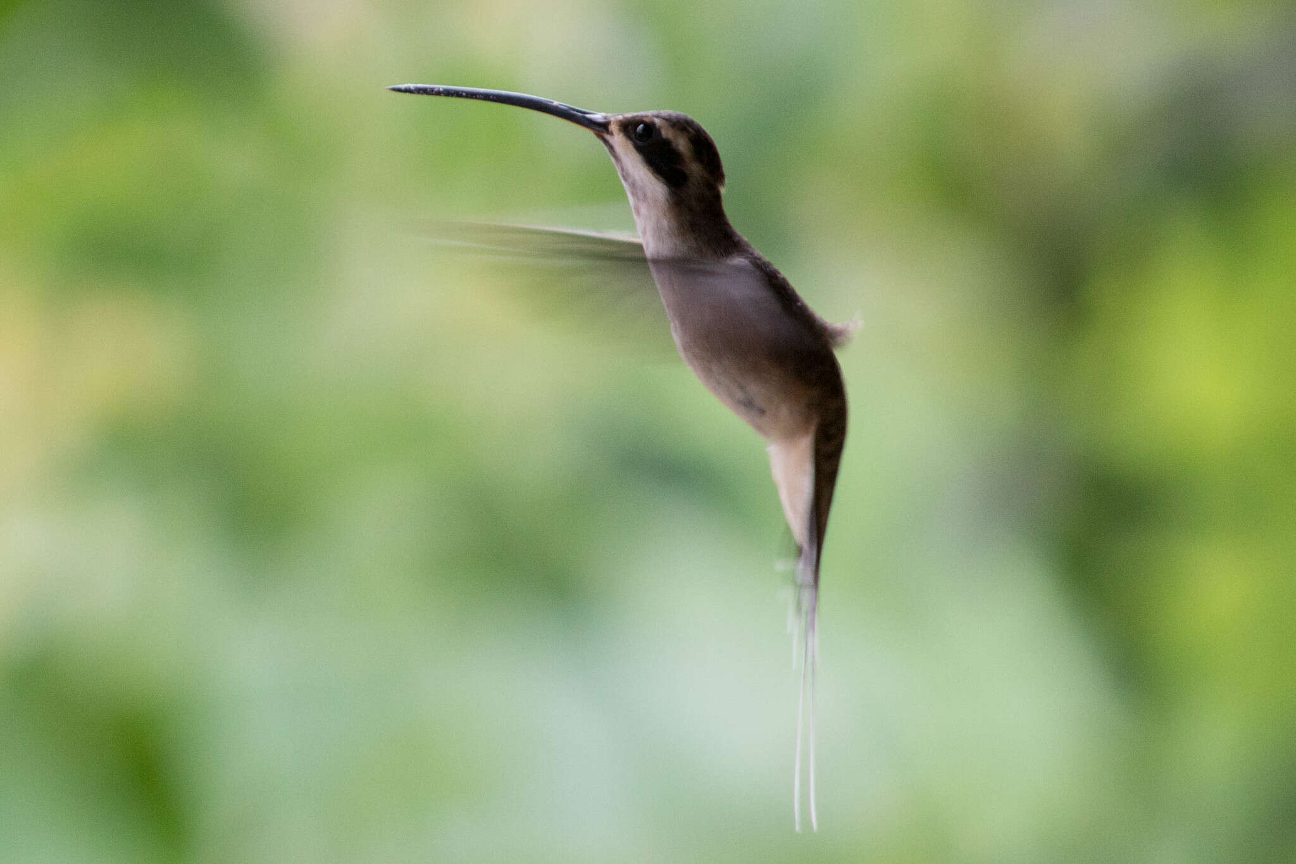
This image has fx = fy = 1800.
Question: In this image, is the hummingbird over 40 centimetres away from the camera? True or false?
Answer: False

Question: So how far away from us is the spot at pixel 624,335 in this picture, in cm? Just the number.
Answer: 32.4

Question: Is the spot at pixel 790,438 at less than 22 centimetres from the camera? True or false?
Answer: False

